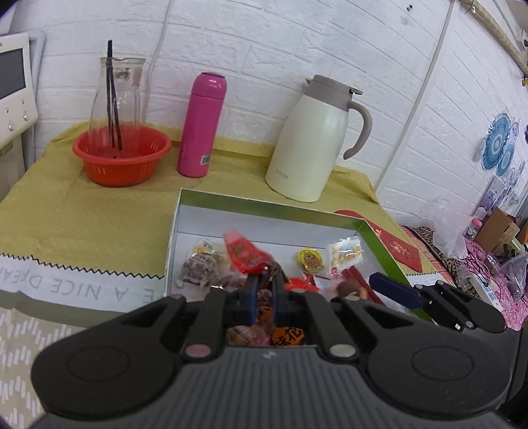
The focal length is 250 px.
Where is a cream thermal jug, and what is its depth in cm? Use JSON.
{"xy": [312, 134], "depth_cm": 44.3}
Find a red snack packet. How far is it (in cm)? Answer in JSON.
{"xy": [246, 256], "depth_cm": 15.3}
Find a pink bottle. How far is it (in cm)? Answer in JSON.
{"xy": [210, 87], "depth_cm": 36.3}
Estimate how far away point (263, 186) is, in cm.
51.4
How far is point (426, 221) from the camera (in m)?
0.907
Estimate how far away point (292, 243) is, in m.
0.365
